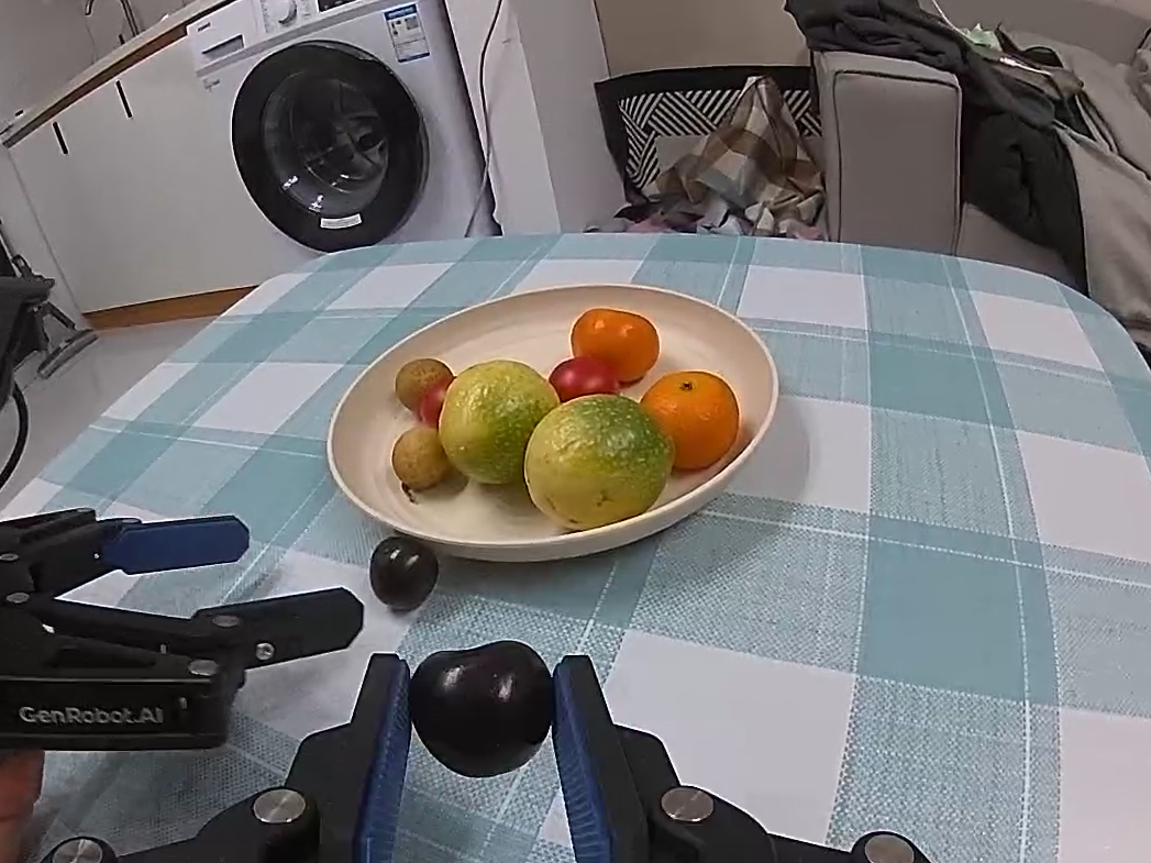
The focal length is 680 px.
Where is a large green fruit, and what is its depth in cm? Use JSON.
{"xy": [498, 401], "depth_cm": 26.2}
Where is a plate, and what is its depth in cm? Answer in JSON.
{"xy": [486, 336], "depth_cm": 38.5}
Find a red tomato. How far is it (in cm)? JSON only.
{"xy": [584, 376], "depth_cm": 29.4}
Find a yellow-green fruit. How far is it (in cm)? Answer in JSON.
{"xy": [419, 461], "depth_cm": 29.1}
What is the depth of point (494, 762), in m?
0.120
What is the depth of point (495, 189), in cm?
133.1
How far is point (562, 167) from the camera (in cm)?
130.8
